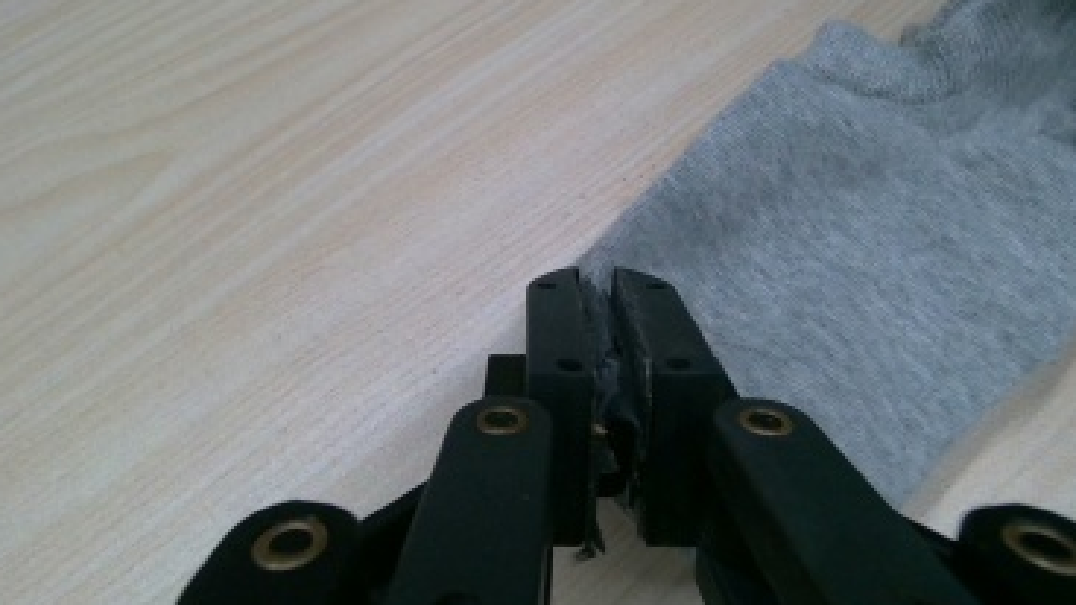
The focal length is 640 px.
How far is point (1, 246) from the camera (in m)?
0.155
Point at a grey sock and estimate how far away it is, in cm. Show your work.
Pixel: (899, 217)
Opposite edges: (785, 63), (1062, 340)
Size in the image = √((1062 - 785)² + (340 - 63)²) = 392 px
True size ≈ 8.0 cm
Distance = focal length × true size / size in the image = 640 × 8.0 / 392 = 13.1 cm
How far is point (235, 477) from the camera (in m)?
0.124
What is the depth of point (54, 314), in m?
0.145
